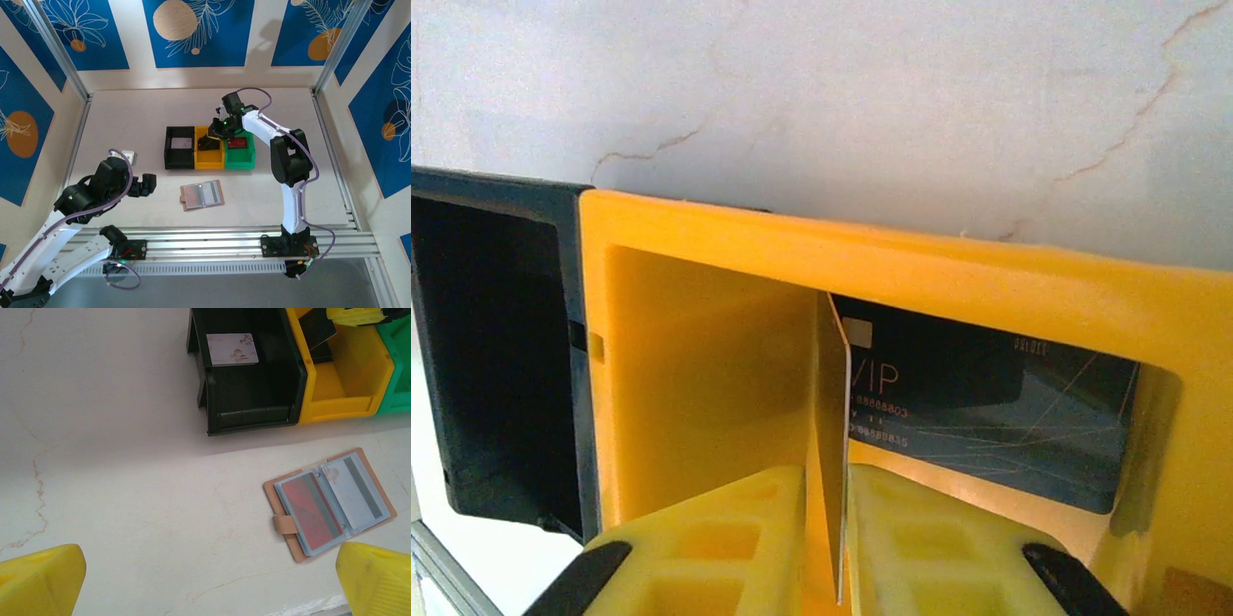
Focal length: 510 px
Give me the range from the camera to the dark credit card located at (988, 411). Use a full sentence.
The depth of the dark credit card located at (988, 411) is 13.7 centimetres.

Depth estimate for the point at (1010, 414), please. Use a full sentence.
From the lens, the point at (1010, 414) is about 13.4 centimetres away.

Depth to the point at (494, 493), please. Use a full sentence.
The range from the camera to the point at (494, 493) is 21.8 centimetres.

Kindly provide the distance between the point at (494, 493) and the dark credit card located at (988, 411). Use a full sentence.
The 3D distance between the point at (494, 493) and the dark credit card located at (988, 411) comes to 21.2 centimetres.

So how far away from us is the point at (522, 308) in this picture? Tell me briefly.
The point at (522, 308) is at a depth of 21.2 centimetres.

